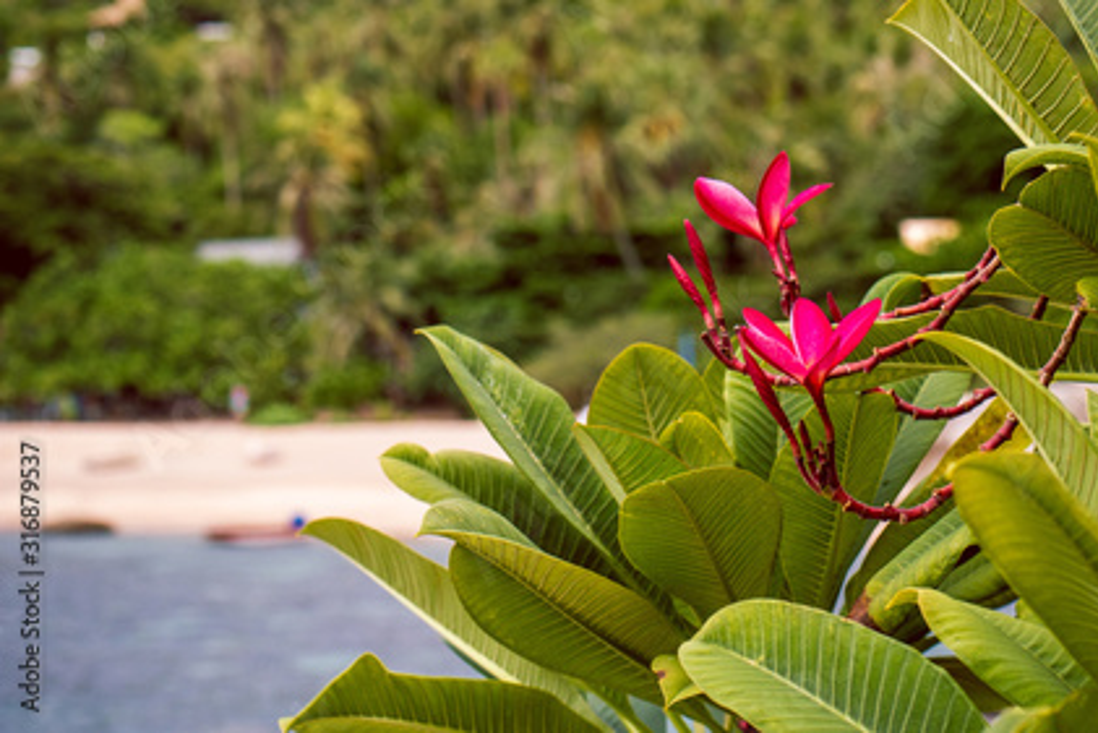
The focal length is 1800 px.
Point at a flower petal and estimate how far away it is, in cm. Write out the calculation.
Position in the image: (773, 196)
Edge pixels: (765, 238), (781, 155)
Size in the image = sqrt((781 - 765)^2 + (238 - 155)^2) = 85 px
Actual size: about 4.5 cm
Depth = focal length * actual size / size in the image = 1800 * 4.5 / 85 = 95.3 cm
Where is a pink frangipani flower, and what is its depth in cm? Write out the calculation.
Position in the image: (809, 340)
Edge pixels: (747, 345), (867, 332)
Size in the image = sqrt((867 - 747)^2 + (345 - 332)^2) = 121 px
Actual size: about 5.9 cm
Depth = focal length * actual size / size in the image = 1800 * 5.9 / 121 = 87.8 cm
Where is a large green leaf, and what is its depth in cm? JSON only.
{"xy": [1005, 340], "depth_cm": 99.2}
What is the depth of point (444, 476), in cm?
107.3
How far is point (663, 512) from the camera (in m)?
0.925
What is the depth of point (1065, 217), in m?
0.905
